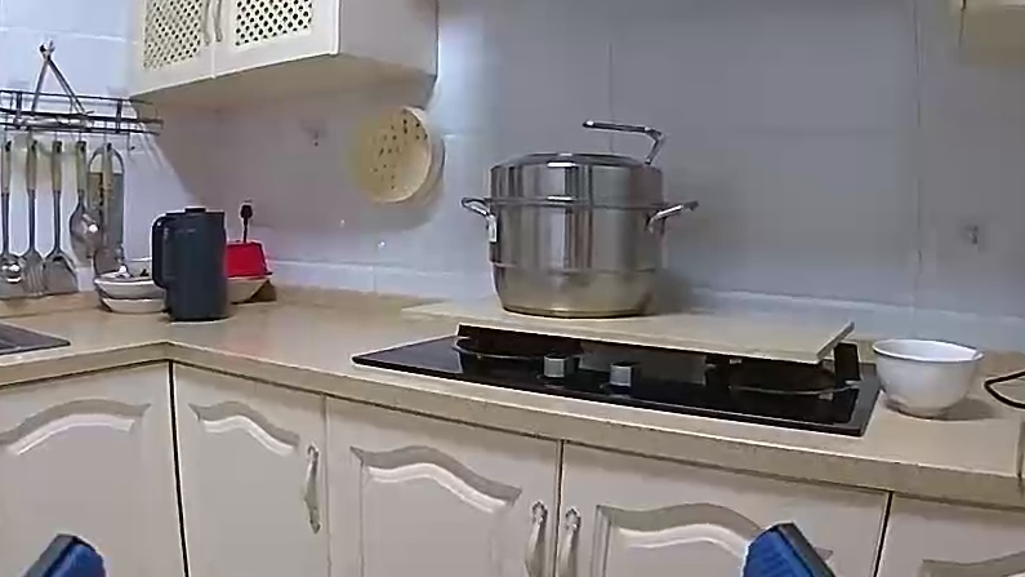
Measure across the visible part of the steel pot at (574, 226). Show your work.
Actual span ≈ 28.6 cm
Edges: (494, 274), (663, 193)
Span in the image = √((663 - 494)² + (274 - 193)²) = 187 px
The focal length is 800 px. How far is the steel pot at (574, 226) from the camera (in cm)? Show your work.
Distance = focal length · actual span / span in the image = 800 · 28.6 / 187 = 122.4 cm
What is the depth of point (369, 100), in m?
1.782
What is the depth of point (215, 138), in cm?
208.0
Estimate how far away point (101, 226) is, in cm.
185.5
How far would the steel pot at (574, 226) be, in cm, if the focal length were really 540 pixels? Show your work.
Distance = focal length · actual span / span in the image = 540 · 28.6 / 187 = 82.6 cm
